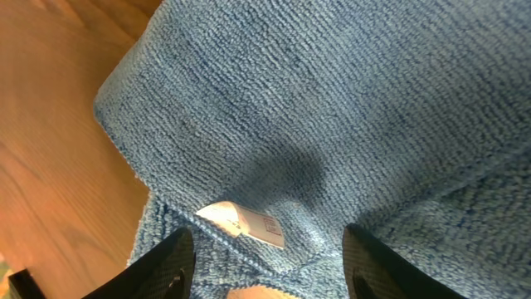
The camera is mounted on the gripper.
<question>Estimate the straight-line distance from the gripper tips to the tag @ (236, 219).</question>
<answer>It's 1.6 cm.</answer>
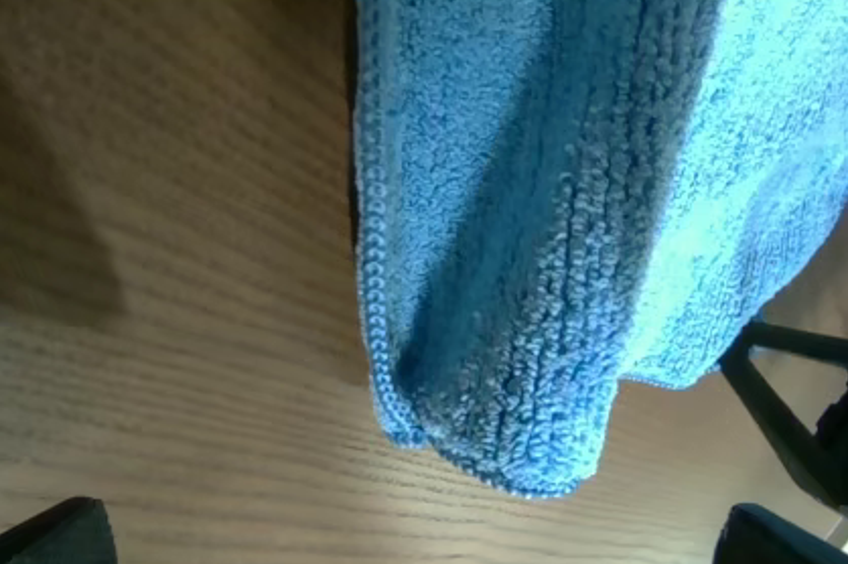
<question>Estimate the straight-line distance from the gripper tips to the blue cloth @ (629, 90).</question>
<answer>It's 8.3 cm.</answer>
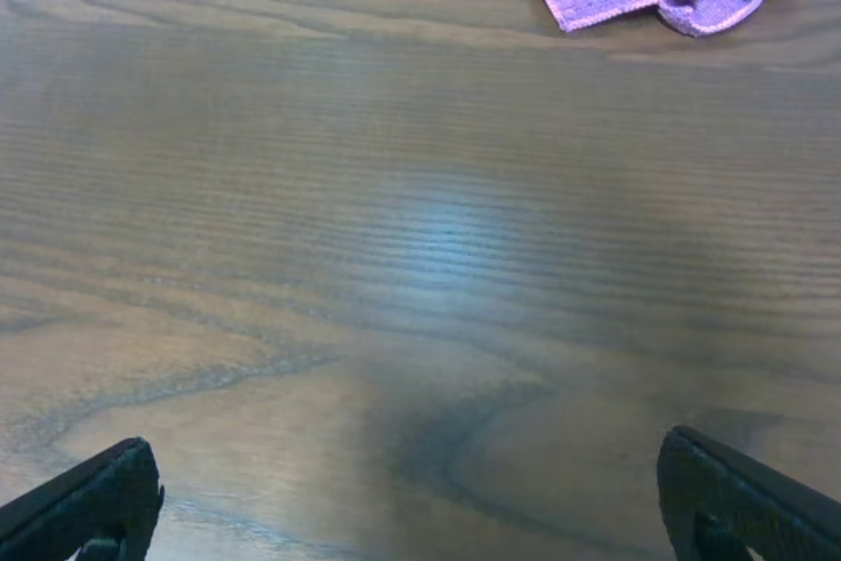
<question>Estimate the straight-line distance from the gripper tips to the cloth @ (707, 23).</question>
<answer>It's 29.4 cm.</answer>
